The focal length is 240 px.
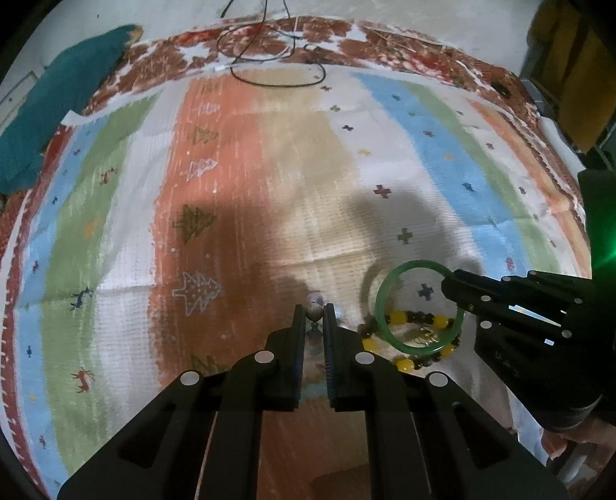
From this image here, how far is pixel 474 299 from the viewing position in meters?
0.125

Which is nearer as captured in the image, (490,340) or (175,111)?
(490,340)

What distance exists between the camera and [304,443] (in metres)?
0.127

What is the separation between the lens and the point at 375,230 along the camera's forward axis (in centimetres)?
21.4

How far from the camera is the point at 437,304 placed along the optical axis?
186mm

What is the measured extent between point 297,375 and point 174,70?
2.010ft

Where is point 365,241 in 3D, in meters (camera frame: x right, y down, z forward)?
(0.051, -0.008, 0.208)

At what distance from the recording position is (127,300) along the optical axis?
6.15 inches

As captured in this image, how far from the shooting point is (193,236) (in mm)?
193

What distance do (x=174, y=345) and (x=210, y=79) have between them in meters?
0.433

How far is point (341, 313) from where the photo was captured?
17.8 cm

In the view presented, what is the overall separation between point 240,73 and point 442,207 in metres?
0.410

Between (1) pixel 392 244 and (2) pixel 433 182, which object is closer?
(1) pixel 392 244

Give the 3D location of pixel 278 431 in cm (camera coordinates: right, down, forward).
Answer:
(-2.1, 12.5, 12.9)

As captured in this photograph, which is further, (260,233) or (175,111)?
(175,111)

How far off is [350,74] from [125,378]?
1.896 ft

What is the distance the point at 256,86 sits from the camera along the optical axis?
0.319 metres

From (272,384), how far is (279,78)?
1.453ft

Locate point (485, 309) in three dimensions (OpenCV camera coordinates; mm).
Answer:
(105, 35, 110)

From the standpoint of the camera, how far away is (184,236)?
0.629 ft

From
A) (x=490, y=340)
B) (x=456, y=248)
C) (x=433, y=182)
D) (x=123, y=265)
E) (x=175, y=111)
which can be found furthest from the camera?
(x=175, y=111)

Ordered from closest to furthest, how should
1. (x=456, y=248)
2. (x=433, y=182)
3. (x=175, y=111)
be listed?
(x=456, y=248) < (x=433, y=182) < (x=175, y=111)

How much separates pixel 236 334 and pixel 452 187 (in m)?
0.289
